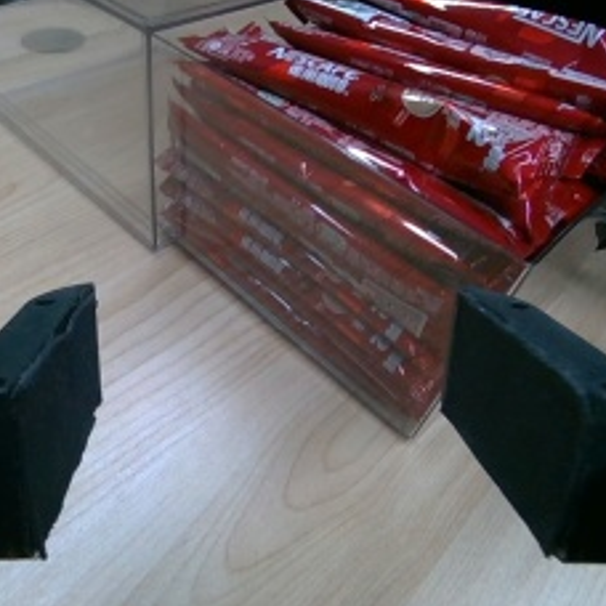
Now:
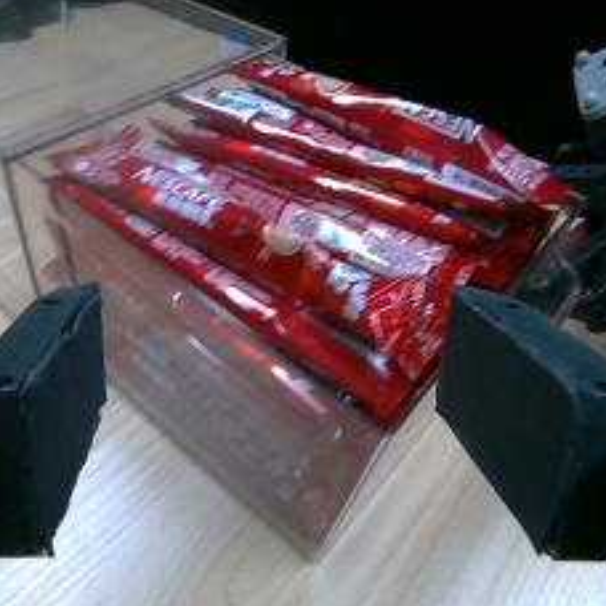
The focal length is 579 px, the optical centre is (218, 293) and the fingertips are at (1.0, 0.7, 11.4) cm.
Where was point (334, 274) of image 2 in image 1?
[475, 129]
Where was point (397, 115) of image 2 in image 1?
[517, 21]
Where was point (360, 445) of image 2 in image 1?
[494, 285]
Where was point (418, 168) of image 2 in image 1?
[540, 65]
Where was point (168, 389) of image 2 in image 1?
[276, 269]
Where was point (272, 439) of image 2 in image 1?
[388, 303]
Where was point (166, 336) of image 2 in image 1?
[288, 206]
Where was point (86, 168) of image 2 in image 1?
[219, 47]
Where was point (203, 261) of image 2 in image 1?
[334, 130]
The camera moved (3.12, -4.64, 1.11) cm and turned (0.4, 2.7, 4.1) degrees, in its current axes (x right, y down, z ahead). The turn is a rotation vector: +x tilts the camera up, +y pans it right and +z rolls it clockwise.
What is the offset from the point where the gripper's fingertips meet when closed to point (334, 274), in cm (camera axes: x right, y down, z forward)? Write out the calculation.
In image 1: (475, 129)
Lens distortion: small
Without the rotation = (475, 129) rotated by (-0.4, -2.7, -4.1) degrees = (431, 120)
Shift in y = 120 - 274 = -154 px
Pixels from centre = 120 - 293 = -173 px
Depth = (focal length · move down - pixels from centre · move ahead) / shift = (579 · (-4.64) - (-173) · 1.11) / (-154) = (-2686.56 - (-192.03)) / (-154) = -2494.53 / (-154) = 16.2 cm
Right of the camera = (x - centre x) · depth / focal length = (334 - 218) · 16.2 / 579 = 3.2 cm
Down from the camera = (y - centre y) · depth / focal length = (274 - 293) · 16.2 / 579 = -0.5 cm
Offset = (right, down, depth) - fingertips = (3.2, -0.5, 16.2) - (1.0, 0.7, 11.4) = (2.2, -1.2, 4.8) cm
Between the fingers? no
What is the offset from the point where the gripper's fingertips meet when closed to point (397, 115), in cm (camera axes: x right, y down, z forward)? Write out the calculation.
In image 1: (517, 21)
Lens distortion: small
Without the rotation = (517, 21) rotated by (-0.4, -2.7, -4.1) degrees = (463, 13)
Shift in y = 13 - 115 = -102 px
Pixels from centre = 13 - 293 = -280 px
Depth = (focal length · move down - pixels from centre · move ahead) / shift = (579 · (-4.64) - (-280) · 1.11) / (-102) = (-2686.56 - (-310.8)) / (-102) = -2375.76 / (-102) = 23.3 cm
Right of the camera = (x - centre x) · depth / focal length = (397 - 218) · 23.3 / 579 = 7.2 cm
Down from the camera = (y - centre y) · depth / focal length = (115 - 293) · 23.3 / 579 = -7.2 cm
Offset = (right, down, depth) - fingertips = (7.2, -7.2, 23.3) - (1.0, 0.7, 11.4) = (6.2, -7.9, 11.9) cm
Between the fingers? no
